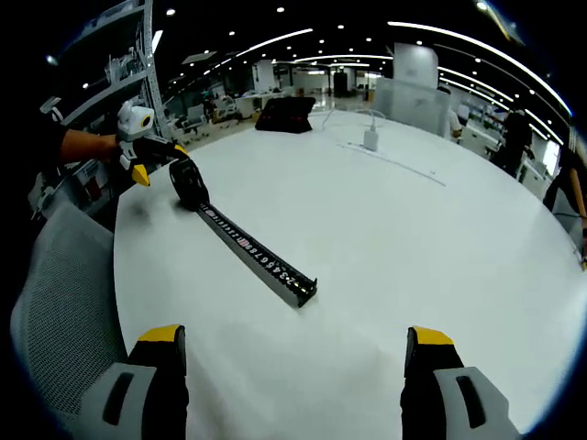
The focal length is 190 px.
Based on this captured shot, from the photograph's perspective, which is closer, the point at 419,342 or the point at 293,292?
the point at 419,342

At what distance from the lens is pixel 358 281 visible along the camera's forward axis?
0.186 meters

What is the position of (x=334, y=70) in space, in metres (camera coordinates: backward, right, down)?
(-4.079, 1.120, -4.739)

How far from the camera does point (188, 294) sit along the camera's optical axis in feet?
0.609

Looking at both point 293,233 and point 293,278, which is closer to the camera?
point 293,278

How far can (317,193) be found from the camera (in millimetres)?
298

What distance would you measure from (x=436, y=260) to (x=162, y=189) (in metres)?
0.543

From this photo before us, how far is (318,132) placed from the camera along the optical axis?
1.787ft

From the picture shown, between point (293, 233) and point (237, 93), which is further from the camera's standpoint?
point (237, 93)

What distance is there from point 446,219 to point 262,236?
280 millimetres

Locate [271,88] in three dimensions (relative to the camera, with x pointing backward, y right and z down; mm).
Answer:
(-4310, -666, -4057)

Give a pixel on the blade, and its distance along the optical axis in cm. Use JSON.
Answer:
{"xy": [255, 256], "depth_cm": 20.9}

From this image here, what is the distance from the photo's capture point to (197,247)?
0.777ft

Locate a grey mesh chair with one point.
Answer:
[64,303]

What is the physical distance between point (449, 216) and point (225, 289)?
0.340m

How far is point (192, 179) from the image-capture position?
284 mm

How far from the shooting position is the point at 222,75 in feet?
12.291

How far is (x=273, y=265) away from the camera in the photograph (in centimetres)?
19.7

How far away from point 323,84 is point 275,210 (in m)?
5.960
